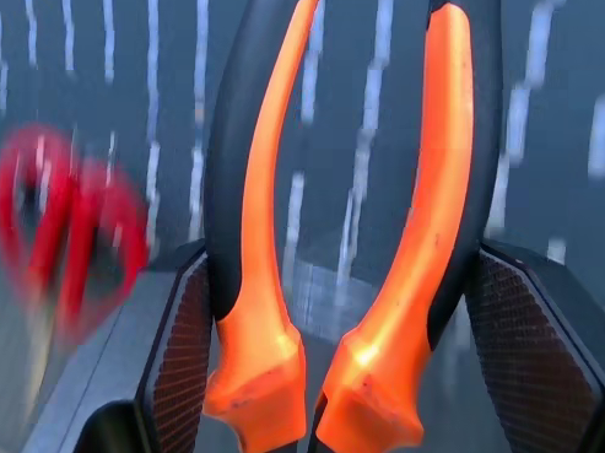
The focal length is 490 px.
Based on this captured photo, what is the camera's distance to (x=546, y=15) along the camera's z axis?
124mm

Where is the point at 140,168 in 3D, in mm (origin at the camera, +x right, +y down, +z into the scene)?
(-60, -21, 176)

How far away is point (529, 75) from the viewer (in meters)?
0.128

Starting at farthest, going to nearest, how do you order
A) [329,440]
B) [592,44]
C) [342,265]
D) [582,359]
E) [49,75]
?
[49,75] > [342,265] > [592,44] > [329,440] > [582,359]

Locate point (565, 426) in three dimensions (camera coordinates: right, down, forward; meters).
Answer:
(0.035, 0.027, 0.066)

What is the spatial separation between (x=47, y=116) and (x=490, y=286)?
0.585 feet

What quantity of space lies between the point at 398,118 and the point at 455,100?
58 mm

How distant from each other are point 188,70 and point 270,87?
0.088m

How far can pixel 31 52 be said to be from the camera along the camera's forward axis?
0.184 meters

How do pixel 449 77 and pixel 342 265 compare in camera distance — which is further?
pixel 342 265

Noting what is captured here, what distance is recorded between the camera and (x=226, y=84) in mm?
83

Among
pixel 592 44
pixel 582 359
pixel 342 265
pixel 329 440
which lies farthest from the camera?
pixel 342 265

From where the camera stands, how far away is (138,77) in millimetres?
168

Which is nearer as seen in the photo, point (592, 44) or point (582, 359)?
point (582, 359)

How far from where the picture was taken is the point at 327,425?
0.086 metres

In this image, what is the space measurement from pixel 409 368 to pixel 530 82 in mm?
88

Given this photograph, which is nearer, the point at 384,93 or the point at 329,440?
the point at 329,440

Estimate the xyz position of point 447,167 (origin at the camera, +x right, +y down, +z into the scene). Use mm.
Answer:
(25, -10, 83)

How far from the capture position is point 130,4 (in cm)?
16.2

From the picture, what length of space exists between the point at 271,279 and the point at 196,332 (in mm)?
16

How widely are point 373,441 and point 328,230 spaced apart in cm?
7.8

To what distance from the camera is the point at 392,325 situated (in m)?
0.084

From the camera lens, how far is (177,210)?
17.4 cm
